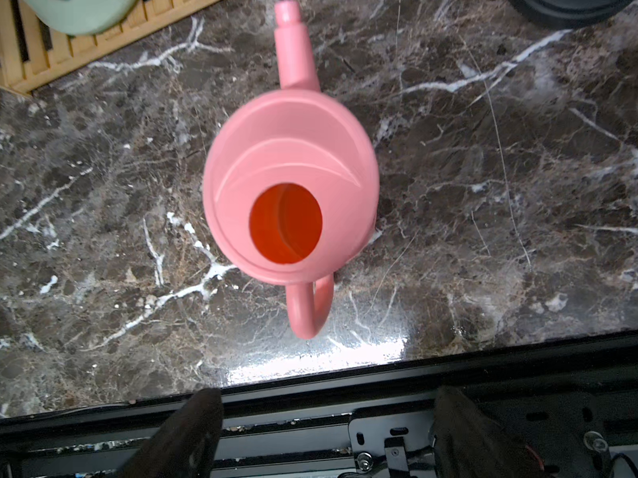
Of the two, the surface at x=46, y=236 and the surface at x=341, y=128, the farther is the surface at x=46, y=236.
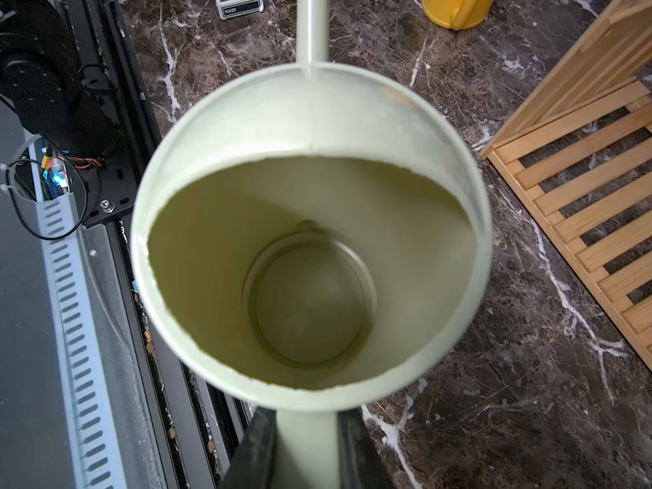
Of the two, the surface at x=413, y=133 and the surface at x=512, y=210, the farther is the surface at x=512, y=210.
